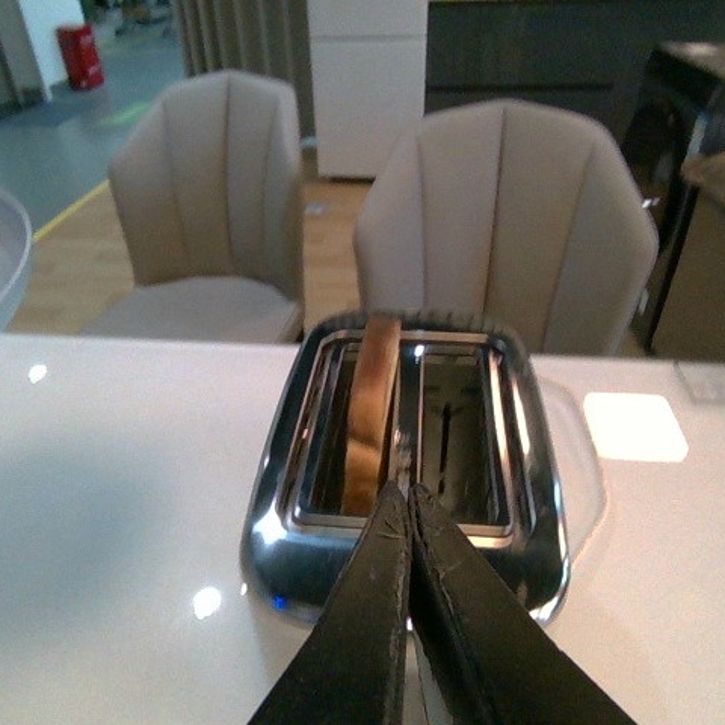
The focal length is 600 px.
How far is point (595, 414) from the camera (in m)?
0.627
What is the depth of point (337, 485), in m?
0.323
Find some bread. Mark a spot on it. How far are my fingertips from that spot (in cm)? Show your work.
Where the fingertips would meet: pixel (402, 504), depth ≈ 10.0 cm
Bread: pixel (376, 366), depth ≈ 32.7 cm
Forward = object depth − fingertip depth = 32.7 − 10.0 = 22.7 cm
Right of the fingertips ≈ 0.4 cm
Down from the fingertips ≈ -2.4 cm
Distance = √(forward² + right² + down²) = √(22.7² + 0.4² + (-2.4)²) = 22.8 cm
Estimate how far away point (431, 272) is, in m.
1.092
